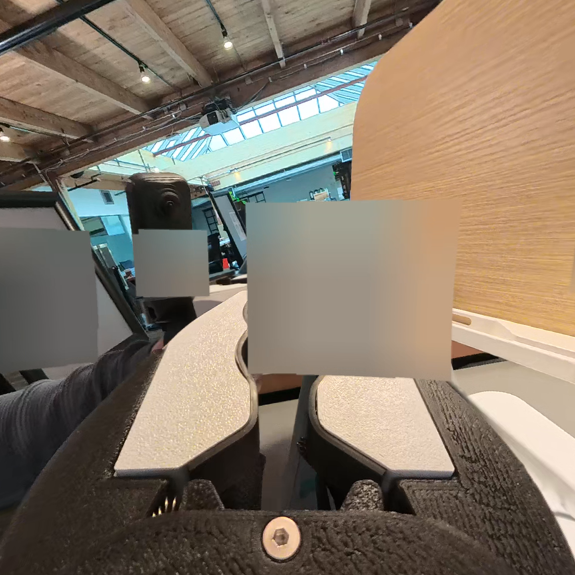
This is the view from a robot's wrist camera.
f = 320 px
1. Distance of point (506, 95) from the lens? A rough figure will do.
20 cm.
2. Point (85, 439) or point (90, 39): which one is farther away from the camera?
Point (90, 39).
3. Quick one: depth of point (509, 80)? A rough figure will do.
20 cm.
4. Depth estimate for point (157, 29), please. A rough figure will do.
382 cm.
